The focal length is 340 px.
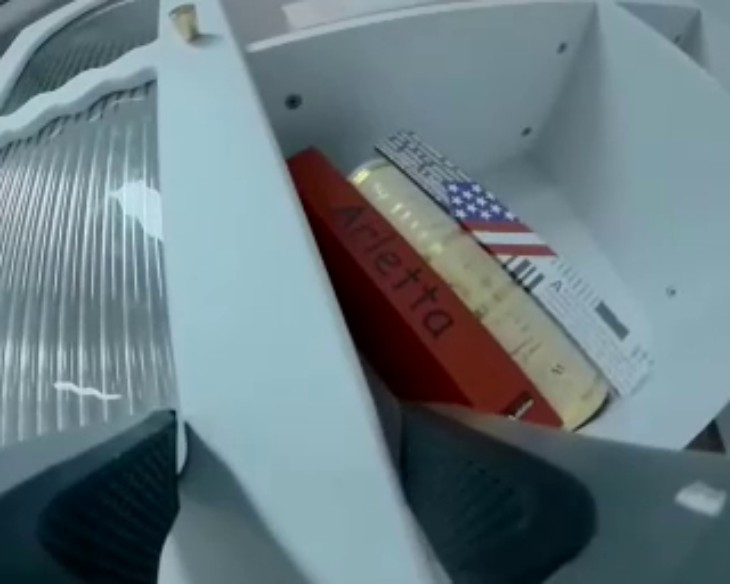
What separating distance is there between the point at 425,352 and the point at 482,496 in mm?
138

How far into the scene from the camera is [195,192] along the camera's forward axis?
0.396 feet

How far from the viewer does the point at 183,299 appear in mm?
102

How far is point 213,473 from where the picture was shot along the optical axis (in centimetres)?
9.1

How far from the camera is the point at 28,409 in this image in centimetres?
9.4

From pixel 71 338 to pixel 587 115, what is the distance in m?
0.53

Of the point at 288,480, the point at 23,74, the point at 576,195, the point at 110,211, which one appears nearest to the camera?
the point at 288,480

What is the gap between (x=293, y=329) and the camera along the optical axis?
0.10m

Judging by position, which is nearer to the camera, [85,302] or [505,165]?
[85,302]

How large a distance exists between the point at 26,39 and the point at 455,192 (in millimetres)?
545

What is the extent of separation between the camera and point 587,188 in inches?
16.75

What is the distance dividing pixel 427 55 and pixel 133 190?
0.936 feet

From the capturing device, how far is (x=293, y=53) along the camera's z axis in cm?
22.7

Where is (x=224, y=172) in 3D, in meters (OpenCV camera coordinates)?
(-0.057, -0.050, 0.129)

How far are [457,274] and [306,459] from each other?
0.16 metres

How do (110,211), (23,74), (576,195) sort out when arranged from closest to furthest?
(110,211) < (23,74) < (576,195)

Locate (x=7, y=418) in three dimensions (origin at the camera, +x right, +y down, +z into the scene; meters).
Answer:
(-0.140, 0.059, 0.091)

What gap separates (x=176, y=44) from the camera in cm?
18.6

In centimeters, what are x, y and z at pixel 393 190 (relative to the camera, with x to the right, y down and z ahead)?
(2.3, -7.4, 25.1)

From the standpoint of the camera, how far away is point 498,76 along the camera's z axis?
0.33 metres

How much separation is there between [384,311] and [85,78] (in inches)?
11.10

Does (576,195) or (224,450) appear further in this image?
(576,195)

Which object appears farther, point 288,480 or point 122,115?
point 122,115
